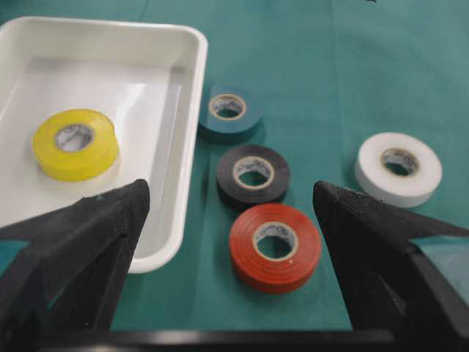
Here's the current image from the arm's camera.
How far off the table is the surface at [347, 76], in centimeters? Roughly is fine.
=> 0
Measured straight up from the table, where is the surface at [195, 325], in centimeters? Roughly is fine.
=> 0
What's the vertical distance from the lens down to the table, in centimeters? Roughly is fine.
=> 35
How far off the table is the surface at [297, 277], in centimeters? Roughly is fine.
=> 2
